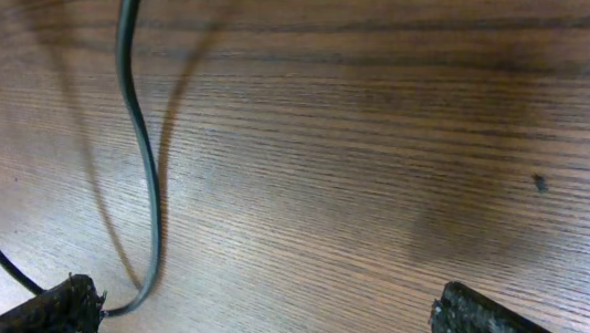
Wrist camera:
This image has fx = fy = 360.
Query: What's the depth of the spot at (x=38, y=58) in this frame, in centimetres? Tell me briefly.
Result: Along the camera's viewing axis, the spot at (x=38, y=58) is 17.0 cm out.
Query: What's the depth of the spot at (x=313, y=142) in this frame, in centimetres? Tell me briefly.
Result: Along the camera's viewing axis, the spot at (x=313, y=142) is 11.7 cm out.
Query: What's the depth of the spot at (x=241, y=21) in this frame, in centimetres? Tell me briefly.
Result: Along the camera's viewing axis, the spot at (x=241, y=21) is 11.4 cm out.
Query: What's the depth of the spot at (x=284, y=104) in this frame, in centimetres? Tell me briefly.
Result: Along the camera's viewing axis, the spot at (x=284, y=104) is 11.7 cm out.
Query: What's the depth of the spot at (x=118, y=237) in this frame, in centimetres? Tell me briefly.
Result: Along the camera's viewing axis, the spot at (x=118, y=237) is 18.9 cm out.
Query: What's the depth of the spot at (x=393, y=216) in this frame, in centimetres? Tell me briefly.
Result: Along the camera's viewing axis, the spot at (x=393, y=216) is 11.3 cm out.
